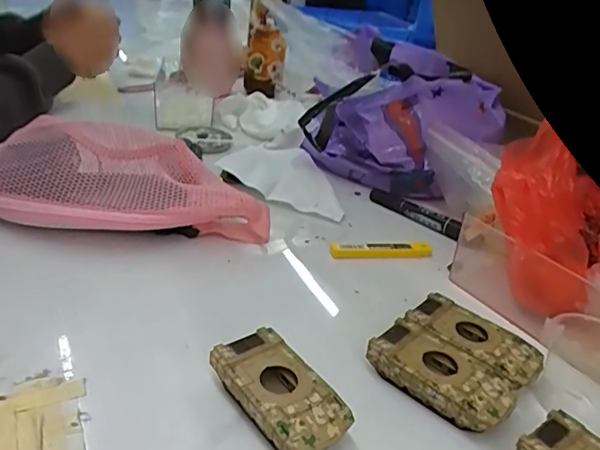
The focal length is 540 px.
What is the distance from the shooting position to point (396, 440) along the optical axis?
345 millimetres

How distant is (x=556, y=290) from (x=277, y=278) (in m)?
0.228

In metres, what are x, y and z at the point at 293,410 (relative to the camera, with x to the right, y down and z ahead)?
(-0.004, 0.111, 0.323)

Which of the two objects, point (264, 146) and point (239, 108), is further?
point (239, 108)

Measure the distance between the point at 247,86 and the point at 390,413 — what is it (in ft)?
2.517

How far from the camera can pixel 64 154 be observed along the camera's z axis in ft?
1.611

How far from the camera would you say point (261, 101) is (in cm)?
85.9

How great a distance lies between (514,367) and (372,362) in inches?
3.92

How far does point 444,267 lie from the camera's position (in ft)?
1.731

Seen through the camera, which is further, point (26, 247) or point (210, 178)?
point (210, 178)

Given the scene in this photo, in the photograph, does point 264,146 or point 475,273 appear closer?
point 475,273

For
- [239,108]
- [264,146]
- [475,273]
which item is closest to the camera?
[475,273]

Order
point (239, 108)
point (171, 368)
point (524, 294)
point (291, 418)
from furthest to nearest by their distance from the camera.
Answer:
point (239, 108) → point (524, 294) → point (171, 368) → point (291, 418)

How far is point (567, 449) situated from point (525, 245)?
0.161 m

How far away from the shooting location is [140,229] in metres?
0.490

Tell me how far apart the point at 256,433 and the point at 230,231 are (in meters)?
0.238

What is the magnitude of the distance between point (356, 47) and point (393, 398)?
52.1 cm

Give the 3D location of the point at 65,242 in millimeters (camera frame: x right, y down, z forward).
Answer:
(-218, 16, 491)

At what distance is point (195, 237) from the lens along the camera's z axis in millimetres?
524

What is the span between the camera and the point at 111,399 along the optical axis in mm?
344

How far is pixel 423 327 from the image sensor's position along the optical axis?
1.335 ft

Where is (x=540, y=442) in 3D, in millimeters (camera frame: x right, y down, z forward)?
(143, 129, 323)

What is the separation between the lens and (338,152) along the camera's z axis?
0.689 meters
